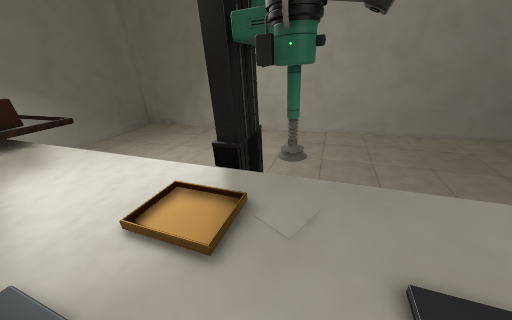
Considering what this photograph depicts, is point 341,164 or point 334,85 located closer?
point 341,164

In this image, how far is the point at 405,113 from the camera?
3.116 metres

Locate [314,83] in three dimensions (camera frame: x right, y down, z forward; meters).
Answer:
(1.004, -1.313, 3.394)

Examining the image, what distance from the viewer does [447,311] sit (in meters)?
0.193

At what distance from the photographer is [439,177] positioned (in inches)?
82.48

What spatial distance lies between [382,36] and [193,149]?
328.4cm

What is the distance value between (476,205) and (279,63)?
0.423 m

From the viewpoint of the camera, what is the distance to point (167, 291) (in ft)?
0.789

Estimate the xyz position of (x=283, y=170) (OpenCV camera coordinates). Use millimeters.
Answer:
(337, 129, 2426)

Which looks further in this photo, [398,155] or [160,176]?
[398,155]

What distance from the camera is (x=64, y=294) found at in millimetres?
244

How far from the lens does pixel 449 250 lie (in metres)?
0.270

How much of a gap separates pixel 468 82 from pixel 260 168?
3.540 m

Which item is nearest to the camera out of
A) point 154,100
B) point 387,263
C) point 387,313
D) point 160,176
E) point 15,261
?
point 387,313

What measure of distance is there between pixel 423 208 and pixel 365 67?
3.398 meters

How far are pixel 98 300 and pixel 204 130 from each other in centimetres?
419.4

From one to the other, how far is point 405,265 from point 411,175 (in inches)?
95.74

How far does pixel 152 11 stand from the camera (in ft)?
12.707

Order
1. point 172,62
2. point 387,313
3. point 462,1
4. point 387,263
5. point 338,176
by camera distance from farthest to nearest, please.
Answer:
point 172,62 → point 462,1 → point 338,176 → point 387,263 → point 387,313

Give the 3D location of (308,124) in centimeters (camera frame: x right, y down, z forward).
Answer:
(98.8, -66.8, 371.9)

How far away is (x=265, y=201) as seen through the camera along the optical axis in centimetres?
39.1

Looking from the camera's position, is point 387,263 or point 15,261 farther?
point 15,261

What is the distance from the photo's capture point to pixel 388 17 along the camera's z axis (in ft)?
8.951
